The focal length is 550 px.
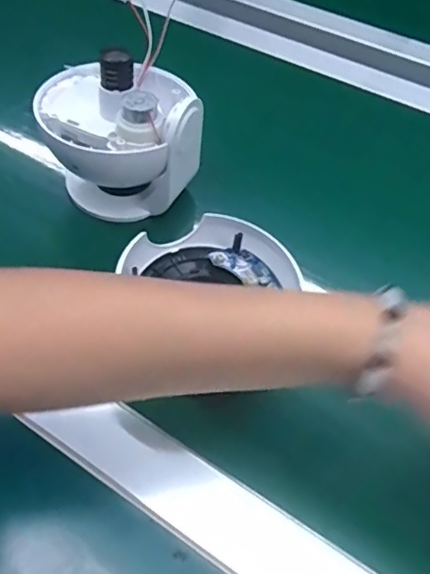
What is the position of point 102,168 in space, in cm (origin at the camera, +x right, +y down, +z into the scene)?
(-7.7, -8.2, 37.3)

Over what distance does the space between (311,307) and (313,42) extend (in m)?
0.498

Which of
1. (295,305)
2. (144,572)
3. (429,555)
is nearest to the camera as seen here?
(295,305)

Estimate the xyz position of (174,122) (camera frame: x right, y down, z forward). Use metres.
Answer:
(-0.027, -0.110, 0.363)

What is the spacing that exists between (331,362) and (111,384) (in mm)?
88

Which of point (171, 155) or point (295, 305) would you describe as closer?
point (295, 305)

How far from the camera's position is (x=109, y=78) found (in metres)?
0.366

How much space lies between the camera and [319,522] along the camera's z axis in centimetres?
37.7

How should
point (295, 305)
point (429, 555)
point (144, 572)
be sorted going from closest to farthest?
point (295, 305)
point (144, 572)
point (429, 555)

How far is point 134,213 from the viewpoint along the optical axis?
42.6 cm

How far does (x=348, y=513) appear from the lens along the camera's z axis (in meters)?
0.372

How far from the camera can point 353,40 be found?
1.998 feet

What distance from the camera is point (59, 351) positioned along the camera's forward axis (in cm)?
21.0

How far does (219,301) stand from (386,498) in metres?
0.228

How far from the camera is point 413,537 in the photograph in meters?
0.358

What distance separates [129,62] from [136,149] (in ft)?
0.201

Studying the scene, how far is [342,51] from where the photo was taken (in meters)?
0.608

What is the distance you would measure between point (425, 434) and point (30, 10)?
1.013 m

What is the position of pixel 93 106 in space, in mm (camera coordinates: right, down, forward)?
(-91, -136, 406)

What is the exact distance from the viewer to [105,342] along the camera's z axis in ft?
0.679

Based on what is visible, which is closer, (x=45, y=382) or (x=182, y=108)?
(x=45, y=382)

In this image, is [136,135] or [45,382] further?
[136,135]

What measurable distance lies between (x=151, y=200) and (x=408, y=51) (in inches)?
14.46
